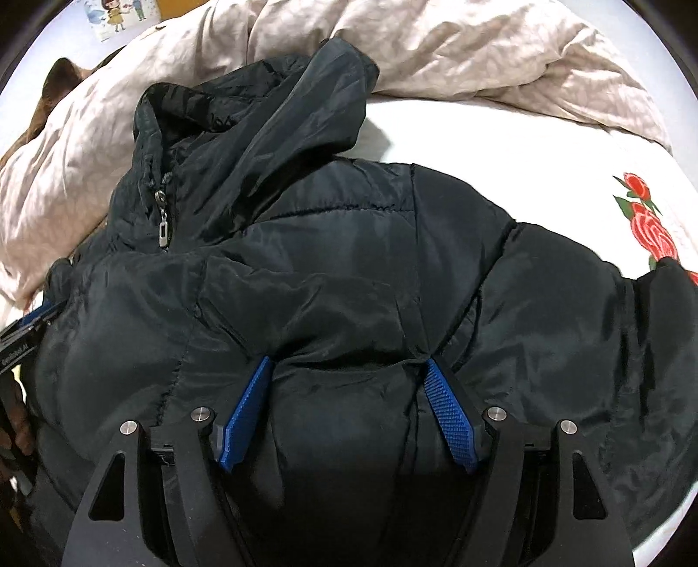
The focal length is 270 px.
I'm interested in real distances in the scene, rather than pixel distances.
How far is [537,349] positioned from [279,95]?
213 mm

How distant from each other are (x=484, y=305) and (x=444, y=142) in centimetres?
19.2

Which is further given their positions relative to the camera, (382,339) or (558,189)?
(558,189)

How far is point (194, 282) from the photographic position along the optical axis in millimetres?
116

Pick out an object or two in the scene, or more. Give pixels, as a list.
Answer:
- heaped duvet [480,57]

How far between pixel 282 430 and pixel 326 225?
0.288ft

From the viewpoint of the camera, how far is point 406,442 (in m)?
0.077

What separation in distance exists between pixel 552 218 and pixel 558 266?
91mm

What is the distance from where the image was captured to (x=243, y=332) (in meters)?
0.105

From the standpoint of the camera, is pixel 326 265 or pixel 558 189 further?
pixel 558 189

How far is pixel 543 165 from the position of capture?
0.186 m

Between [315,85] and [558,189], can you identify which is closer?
[315,85]

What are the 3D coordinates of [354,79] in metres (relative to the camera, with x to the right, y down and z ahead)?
(0.005, -0.147, 0.141)

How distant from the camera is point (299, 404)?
0.089m

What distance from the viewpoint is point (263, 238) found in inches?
4.84

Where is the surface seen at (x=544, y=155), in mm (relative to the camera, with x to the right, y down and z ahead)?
(202, -141, 194)

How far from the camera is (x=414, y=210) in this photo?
0.117 meters

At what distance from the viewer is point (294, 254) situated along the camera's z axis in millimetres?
115
